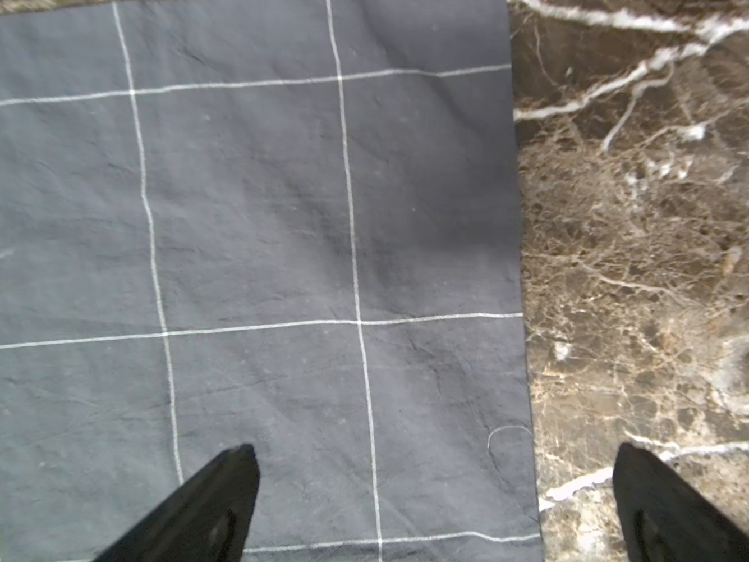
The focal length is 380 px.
How much farther forward along the approach axis is the fabric at pixel (208, 214) than the fingertips? (in cm)
Answer: 9.4 cm
Gripper needs to face the fabric at pixel (208, 214). What's the shift across and up/down? (in cm)
Answer: left 10.1 cm; up 2.4 cm
